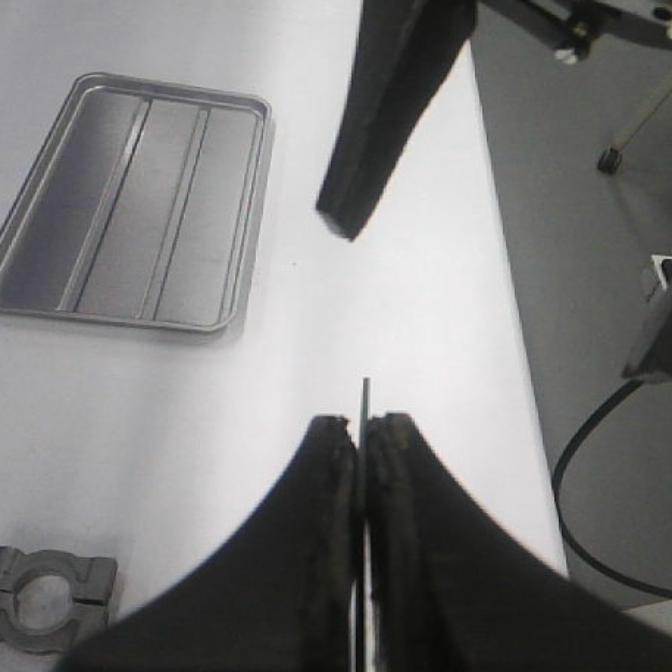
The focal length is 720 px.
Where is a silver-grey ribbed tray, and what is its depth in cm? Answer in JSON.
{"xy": [131, 225], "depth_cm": 47.1}
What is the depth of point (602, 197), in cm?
206.5
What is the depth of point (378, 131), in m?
0.155
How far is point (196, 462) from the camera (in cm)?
37.2
